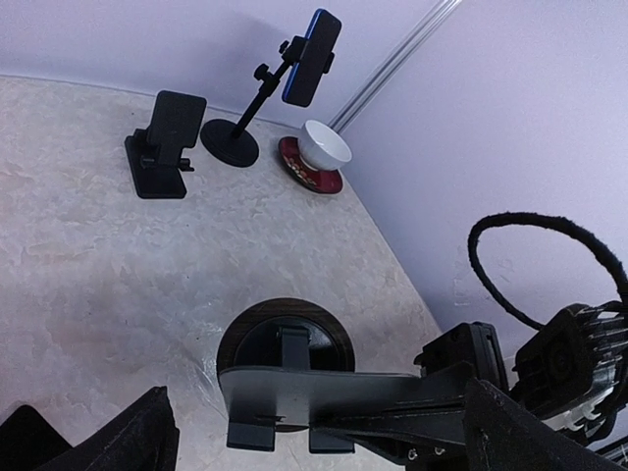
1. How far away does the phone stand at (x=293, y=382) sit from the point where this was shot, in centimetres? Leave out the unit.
10.9
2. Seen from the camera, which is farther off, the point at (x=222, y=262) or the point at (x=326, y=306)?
point at (x=326, y=306)
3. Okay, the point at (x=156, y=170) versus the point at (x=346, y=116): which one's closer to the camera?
point at (x=156, y=170)
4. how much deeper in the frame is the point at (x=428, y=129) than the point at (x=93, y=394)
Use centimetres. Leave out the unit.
50.2
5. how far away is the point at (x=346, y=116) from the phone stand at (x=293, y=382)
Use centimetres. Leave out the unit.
84.4
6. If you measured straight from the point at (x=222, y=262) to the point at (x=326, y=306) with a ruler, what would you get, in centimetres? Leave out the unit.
16.1
